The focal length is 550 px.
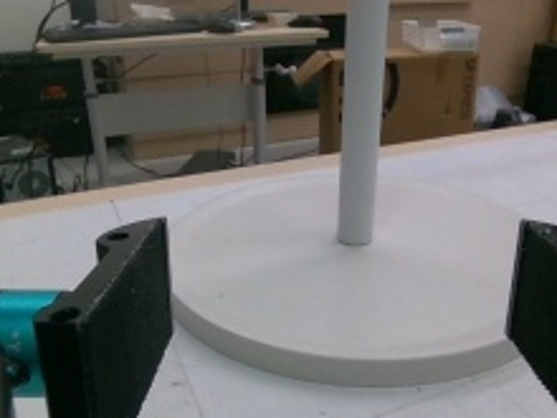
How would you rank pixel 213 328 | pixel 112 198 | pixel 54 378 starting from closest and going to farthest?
pixel 54 378
pixel 213 328
pixel 112 198

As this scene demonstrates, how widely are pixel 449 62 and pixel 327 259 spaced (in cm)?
176.7

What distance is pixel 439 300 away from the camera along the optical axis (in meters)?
0.24

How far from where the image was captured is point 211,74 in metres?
2.56

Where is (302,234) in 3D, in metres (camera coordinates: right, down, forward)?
(0.014, 0.014, 0.306)

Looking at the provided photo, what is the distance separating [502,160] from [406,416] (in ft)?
1.04

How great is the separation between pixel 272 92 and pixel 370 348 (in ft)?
8.18

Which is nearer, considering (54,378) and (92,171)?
(54,378)

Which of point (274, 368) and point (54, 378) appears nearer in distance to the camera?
point (54, 378)

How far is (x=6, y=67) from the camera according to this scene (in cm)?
251.1

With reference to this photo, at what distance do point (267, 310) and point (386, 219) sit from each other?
11.4 centimetres

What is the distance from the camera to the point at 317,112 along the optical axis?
2.72 m

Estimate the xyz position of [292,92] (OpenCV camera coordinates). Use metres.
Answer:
(0.068, -0.551, 2.641)

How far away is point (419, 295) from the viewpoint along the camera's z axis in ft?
0.80

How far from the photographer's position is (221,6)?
2.47 metres

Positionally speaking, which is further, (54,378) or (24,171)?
(24,171)

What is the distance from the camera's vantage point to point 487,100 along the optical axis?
2469 mm

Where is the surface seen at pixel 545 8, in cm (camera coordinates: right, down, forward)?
(145.7, -108.8, 299.5)

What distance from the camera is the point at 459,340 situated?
0.697 feet

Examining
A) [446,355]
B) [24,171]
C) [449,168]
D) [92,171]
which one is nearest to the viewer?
[446,355]

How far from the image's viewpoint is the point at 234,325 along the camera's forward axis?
22.5cm

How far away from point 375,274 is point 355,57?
0.10 meters

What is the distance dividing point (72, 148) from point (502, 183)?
2589 mm
